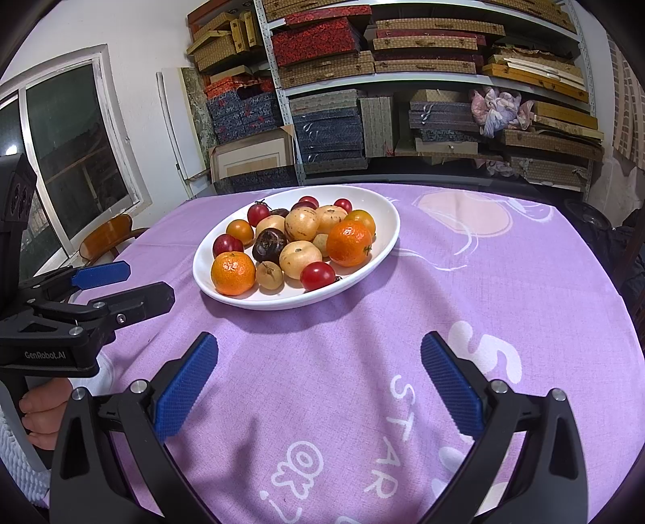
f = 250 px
Input: Tell me the distance from the viewpoint to point x=400, y=357. (Unit: millimeters)
Output: 171
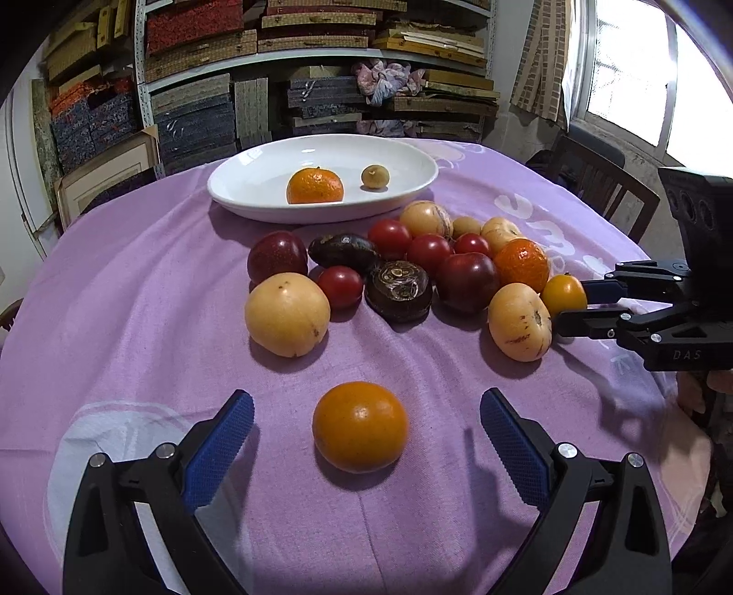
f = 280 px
Input: Tell me the distance from the viewpoint to point x=443, y=263. (Unit: millimeters)
Output: 167
